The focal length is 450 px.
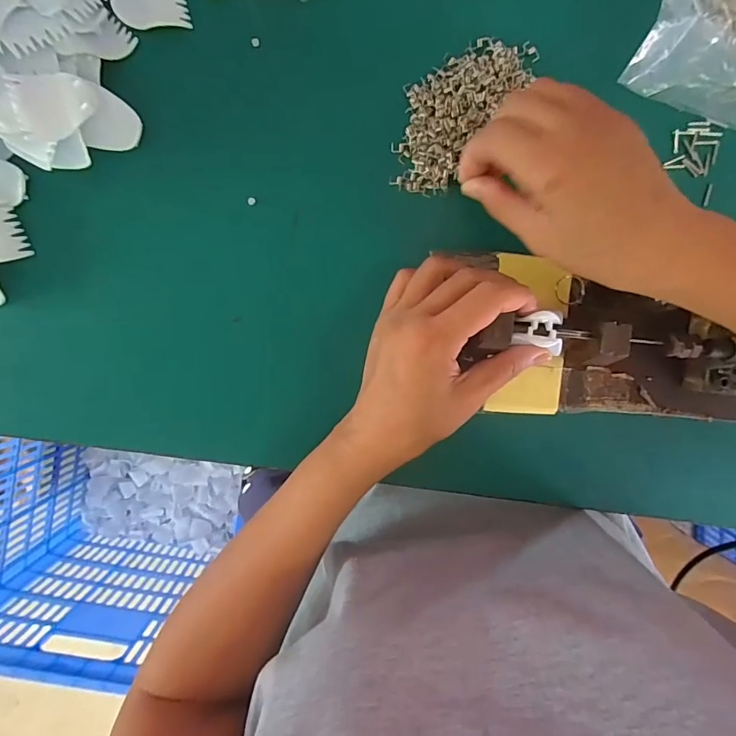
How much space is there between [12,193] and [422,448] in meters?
0.325

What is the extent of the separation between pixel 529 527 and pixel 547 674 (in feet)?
0.432

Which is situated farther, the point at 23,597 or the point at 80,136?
the point at 23,597

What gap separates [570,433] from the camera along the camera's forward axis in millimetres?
318

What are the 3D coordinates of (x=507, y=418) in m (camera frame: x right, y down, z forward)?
(0.098, 0.034, 0.318)

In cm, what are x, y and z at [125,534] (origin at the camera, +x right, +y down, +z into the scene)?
(-53.9, 36.5, 103.2)

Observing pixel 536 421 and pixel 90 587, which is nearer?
pixel 536 421

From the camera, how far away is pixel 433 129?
0.294 meters

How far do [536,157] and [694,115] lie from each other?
0.175 meters

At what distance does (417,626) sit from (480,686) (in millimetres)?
35

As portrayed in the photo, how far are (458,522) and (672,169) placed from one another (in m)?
0.297

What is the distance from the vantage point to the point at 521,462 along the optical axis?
12.68 inches

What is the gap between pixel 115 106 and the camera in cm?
28.5

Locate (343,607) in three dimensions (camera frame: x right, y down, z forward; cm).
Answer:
(-1.3, 12.2, 24.1)

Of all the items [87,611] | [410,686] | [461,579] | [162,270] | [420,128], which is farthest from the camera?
[87,611]

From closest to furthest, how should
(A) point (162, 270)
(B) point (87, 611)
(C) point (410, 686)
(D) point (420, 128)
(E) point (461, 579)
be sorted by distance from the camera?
(C) point (410, 686), (E) point (461, 579), (D) point (420, 128), (A) point (162, 270), (B) point (87, 611)

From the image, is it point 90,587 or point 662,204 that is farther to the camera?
point 90,587

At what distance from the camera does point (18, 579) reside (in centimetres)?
86.8

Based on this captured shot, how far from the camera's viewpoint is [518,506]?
0.362 meters

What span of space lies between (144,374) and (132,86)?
0.202 m

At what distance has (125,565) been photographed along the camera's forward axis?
980mm

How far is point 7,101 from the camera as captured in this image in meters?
0.267

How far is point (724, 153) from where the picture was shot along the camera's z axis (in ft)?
0.977
